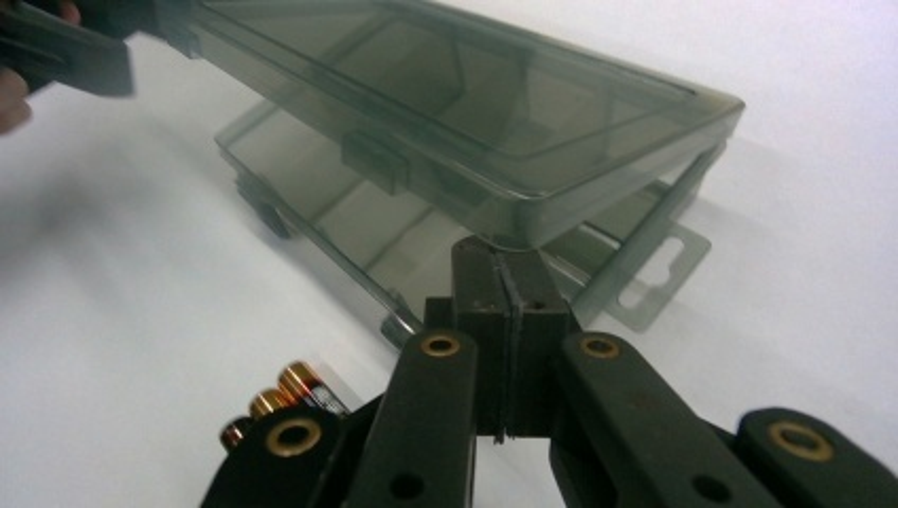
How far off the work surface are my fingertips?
3.1 inches

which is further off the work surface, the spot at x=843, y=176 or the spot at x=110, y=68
the spot at x=110, y=68

